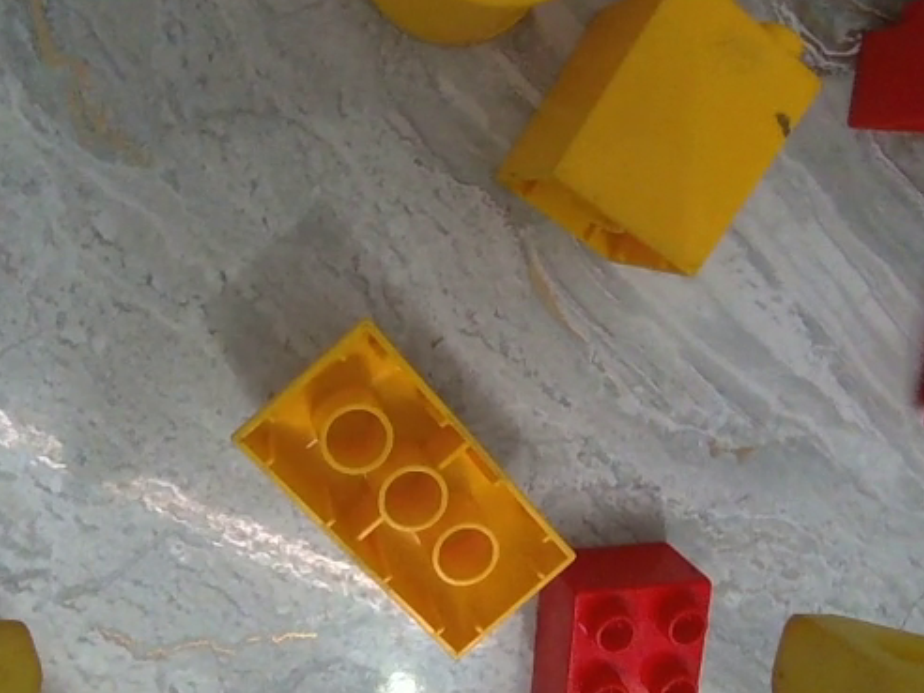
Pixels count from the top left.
Fill the blank with left or right so the sentence is correct for the camera view: 'The gripper is not to the ___ of the red lego @ (615, 680).' Answer: right
Measuring in pixels up from the bottom edge of the photo, is the upside-down orange-yellow lego @ (408, 492) at a lesser height than the red lego @ (615, 680)? Answer: no
A scan reads the image's pixels row by row starting from the top. Which does it reach first, the upside-down orange-yellow lego @ (408, 492) or the red lego @ (615, 680)? Answer: the upside-down orange-yellow lego
Which side of the red lego @ (615, 680) is the midpoint between the red lego @ (615, 680) and the upside-down orange-yellow lego @ (408, 492), left or right? Answer: left
